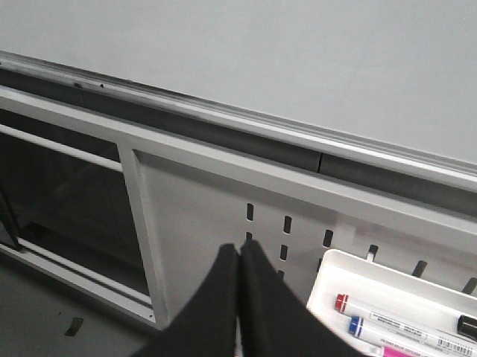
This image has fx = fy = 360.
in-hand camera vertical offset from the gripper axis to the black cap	158 mm down
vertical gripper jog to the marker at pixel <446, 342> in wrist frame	162 mm down
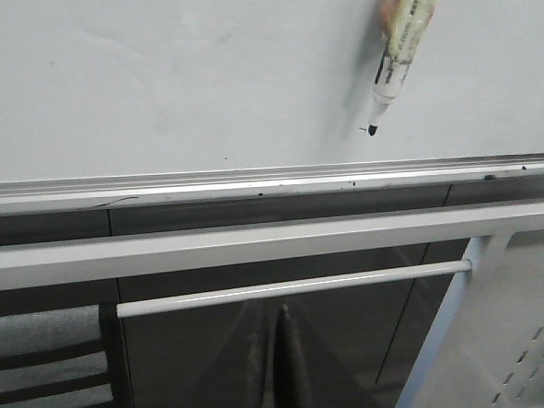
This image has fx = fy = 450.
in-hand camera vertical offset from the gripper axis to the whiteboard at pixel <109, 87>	46 mm up
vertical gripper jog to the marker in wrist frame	76 mm up
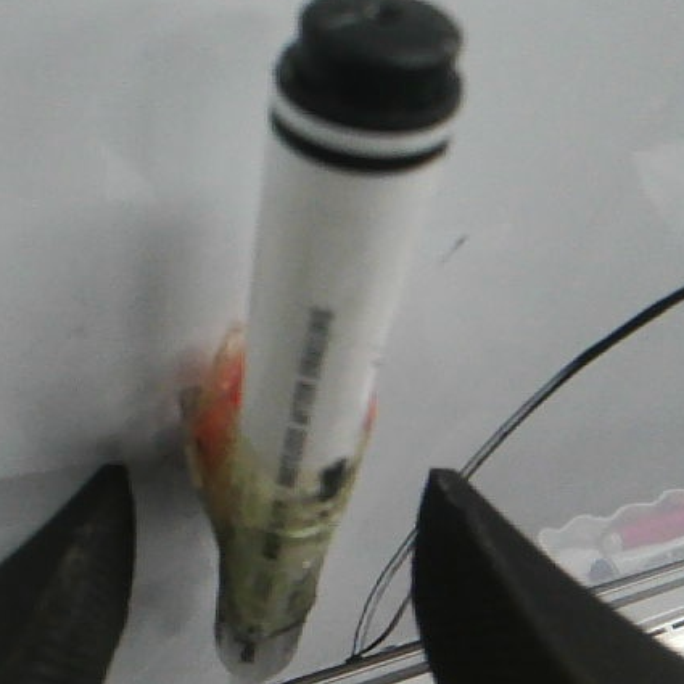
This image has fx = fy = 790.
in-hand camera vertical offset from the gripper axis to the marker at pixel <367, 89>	65 mm up
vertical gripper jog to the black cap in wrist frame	67 mm up
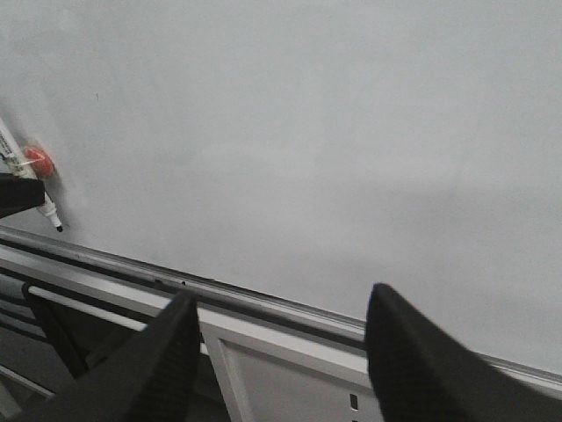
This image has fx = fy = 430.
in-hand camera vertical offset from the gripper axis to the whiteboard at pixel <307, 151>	10 mm up
